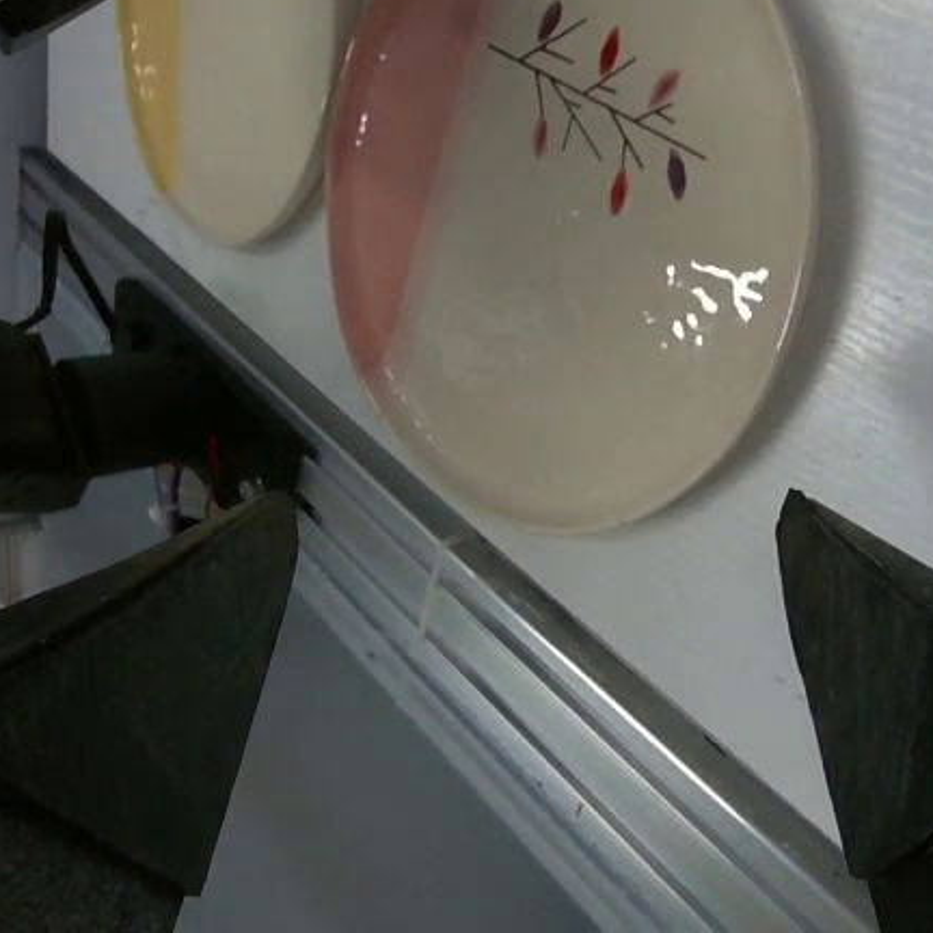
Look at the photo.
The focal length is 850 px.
1. Are the gripper fingertips closer than 6.6 cm to the pink-and-cream plate at x=569, y=221?
Nope.
